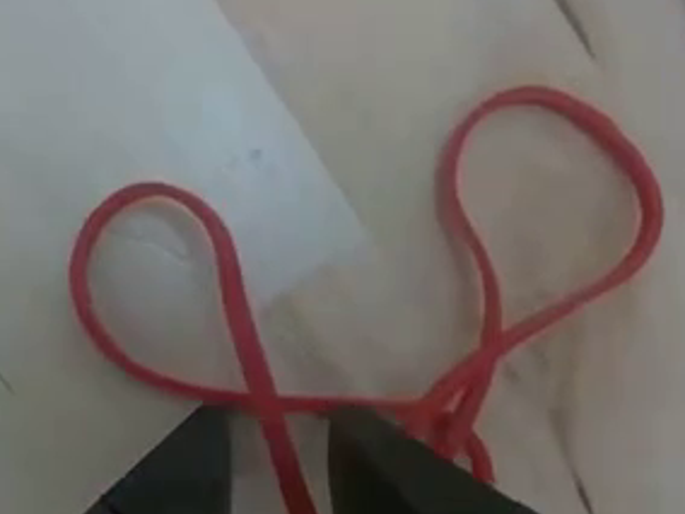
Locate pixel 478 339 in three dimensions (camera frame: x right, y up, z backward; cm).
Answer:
(1.9, -1.2, -11.9)

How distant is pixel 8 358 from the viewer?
0.332 feet

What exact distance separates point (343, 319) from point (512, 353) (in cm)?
2.6

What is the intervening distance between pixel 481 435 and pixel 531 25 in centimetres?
6.1

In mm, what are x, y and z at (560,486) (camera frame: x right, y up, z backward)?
(32, -34, -121)

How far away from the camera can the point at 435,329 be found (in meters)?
0.118

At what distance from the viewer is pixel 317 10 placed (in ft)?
0.382

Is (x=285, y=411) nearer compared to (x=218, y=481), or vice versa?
(x=218, y=481)

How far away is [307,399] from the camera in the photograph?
0.112 metres

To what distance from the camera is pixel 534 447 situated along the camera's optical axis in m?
0.120

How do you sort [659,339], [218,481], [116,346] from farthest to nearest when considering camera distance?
[659,339] → [116,346] → [218,481]

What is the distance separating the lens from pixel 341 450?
3.87 inches

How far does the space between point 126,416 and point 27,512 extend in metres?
0.019

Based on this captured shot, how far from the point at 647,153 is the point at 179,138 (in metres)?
0.071

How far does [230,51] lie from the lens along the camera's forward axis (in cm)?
11.3

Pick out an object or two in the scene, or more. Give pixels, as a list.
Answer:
- twisted red rubber band [252, 382]

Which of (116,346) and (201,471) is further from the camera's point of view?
(116,346)

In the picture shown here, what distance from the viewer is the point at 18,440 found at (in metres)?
0.101
